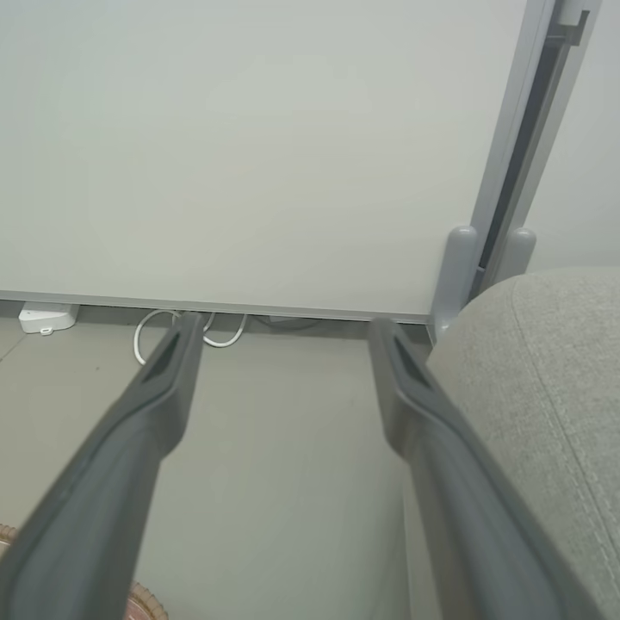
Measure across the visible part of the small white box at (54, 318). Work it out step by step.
Physical size ≈ 10.0 cm
Edges: (19, 317), (75, 320)
Size in the image = √((75 − 19)² + (320 − 317)²) = 56 px
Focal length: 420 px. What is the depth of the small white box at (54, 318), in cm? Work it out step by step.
Depth = focal length × physical size / size in the image = 420 × 10.0 / 56 = 75.0 cm
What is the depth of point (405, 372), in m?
0.09
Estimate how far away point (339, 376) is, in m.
0.69
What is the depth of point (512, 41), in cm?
45.0
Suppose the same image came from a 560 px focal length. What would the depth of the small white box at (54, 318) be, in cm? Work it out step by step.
Depth = focal length × physical size / size in the image = 560 × 10.0 / 56 = 100.0 cm
